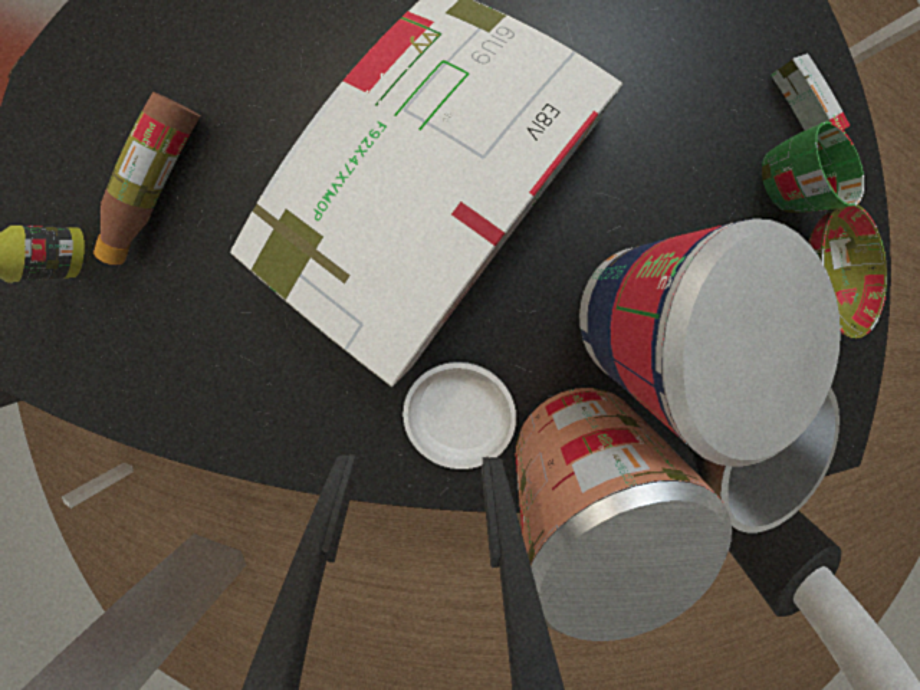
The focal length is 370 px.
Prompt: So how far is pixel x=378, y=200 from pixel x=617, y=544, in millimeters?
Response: ~158 mm.

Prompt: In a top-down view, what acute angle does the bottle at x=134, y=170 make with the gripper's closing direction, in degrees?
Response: ~54°.

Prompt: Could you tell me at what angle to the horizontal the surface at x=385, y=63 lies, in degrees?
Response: ~0°.

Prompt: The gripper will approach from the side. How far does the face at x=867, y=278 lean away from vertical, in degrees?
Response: ~28°.

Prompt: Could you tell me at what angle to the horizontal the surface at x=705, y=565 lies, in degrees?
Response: ~0°.

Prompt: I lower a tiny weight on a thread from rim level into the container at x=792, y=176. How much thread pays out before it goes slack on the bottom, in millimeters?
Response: ~51 mm.

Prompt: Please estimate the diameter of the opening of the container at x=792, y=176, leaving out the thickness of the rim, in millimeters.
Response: ~46 mm.

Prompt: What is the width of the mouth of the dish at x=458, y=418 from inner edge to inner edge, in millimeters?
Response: ~54 mm.

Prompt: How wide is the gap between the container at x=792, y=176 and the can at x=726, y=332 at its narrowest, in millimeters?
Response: ~86 mm.

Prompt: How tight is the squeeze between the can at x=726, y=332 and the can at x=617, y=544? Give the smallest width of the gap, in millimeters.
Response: ~8 mm.

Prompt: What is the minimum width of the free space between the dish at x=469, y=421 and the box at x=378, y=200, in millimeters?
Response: ~7 mm.

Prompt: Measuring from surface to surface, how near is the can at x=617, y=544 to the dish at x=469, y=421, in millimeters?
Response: ~5 mm.

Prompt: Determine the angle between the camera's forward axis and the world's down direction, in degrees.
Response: ~11°.

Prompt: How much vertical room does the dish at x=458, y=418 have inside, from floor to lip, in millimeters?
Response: ~11 mm.

